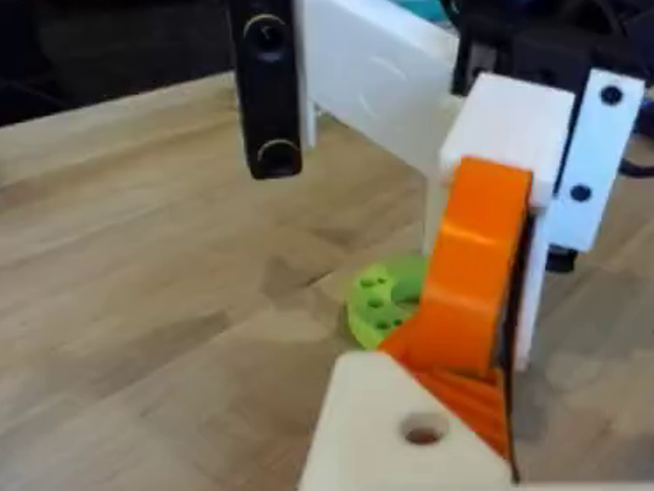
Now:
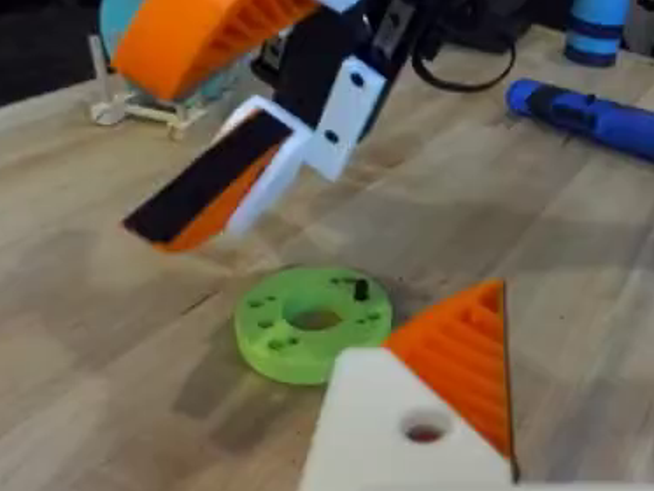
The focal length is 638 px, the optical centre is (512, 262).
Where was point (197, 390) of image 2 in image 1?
[309, 357]
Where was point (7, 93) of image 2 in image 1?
[154, 78]
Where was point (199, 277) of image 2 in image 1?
[317, 255]
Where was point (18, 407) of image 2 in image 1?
[158, 352]
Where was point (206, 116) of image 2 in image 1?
hidden
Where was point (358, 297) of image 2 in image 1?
hidden
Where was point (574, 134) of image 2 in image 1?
out of view
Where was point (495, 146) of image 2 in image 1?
hidden
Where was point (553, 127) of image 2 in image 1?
out of view
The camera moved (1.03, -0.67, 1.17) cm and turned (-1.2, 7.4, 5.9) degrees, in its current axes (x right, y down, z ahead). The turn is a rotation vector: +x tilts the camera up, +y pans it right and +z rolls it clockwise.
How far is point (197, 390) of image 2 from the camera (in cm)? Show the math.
Match in image 1: (309, 357)
Lens distortion: small
Corrected for the turn = (309, 357) rotated by (1.2, -7.4, -5.9) degrees = (226, 374)
Shift in x = 226 - 197 = 29 px
Pixels from centre = 226 - 512 = -286 px
Depth = (focal length * move right - pixels from centre * move ahead) / shift = (638 * 1.03 - (-286) * 1.17) / 29 = (657.14 - (-334.62)) / 29 = 991.76 / 29 = 34.2 cm
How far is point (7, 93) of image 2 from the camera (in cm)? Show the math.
Match in image 1: (154, 78)
Lens distortion: small
Corrected for the turn = (154, 78) rotated by (1.2, -7.4, -5.9) degrees = (14, 92)
Shift in x = 14 - 7 = 7 px, too small to triangulate
Estimated depth ≈ 235.8 cm
